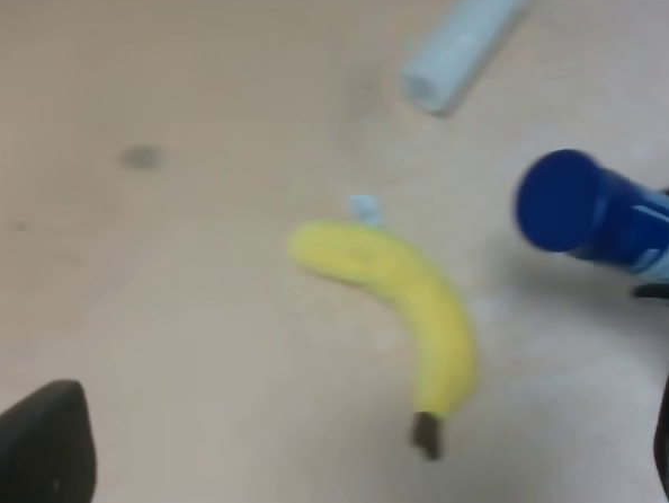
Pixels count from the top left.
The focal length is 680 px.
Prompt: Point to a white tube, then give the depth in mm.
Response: (465,34), 579mm

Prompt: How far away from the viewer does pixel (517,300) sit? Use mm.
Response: approximately 561mm

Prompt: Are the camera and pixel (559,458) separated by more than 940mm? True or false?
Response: false

